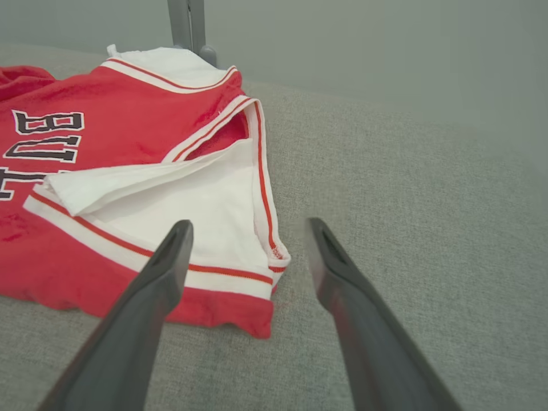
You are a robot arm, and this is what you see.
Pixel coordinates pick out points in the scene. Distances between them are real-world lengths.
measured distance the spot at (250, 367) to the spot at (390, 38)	23.6 inches
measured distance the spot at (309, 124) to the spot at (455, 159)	5.8 inches
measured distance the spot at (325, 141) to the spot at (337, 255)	7.9 inches
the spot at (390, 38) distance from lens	21.4 inches
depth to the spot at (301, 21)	21.2 inches
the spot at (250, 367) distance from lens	6.1 inches
